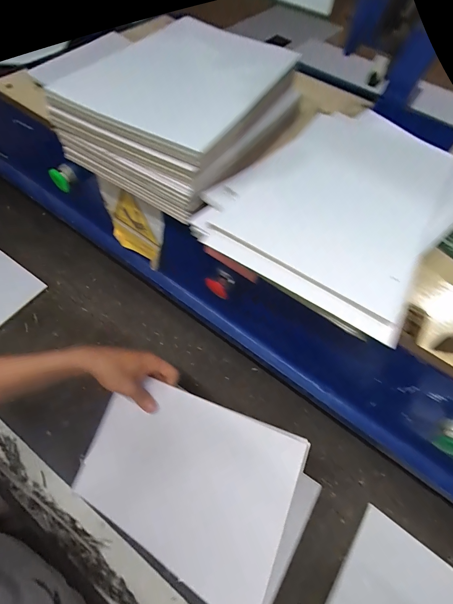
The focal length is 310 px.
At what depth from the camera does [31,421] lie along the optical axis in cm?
55.0

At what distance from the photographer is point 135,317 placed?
2.150 feet

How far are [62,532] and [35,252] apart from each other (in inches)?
21.90

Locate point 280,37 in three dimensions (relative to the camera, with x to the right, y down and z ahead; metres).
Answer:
(0.228, -1.123, 1.297)

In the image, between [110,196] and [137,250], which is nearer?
[110,196]

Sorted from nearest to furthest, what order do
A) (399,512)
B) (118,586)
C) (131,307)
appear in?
1. (118,586)
2. (399,512)
3. (131,307)

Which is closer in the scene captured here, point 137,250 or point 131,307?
point 137,250

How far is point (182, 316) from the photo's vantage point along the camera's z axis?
0.65 m

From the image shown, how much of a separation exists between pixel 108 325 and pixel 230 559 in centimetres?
47.1

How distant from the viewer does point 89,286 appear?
27.28 inches

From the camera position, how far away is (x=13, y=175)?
69.0 centimetres

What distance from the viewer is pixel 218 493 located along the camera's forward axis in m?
0.39

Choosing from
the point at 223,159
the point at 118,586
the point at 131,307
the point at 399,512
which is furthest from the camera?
the point at 131,307

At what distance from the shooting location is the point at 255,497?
1.210 feet

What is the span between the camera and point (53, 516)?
0.51 m

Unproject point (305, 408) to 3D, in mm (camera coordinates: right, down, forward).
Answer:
(151, 204, 584)

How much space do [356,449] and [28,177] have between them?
853 millimetres

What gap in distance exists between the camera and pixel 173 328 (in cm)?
64.2

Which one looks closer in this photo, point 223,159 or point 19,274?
point 223,159

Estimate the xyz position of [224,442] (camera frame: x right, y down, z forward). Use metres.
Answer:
(-0.003, 0.192, 0.417)

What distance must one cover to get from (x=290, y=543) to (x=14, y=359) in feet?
1.60

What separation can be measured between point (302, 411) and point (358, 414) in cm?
13.7

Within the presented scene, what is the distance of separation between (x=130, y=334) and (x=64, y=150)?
35.7 cm
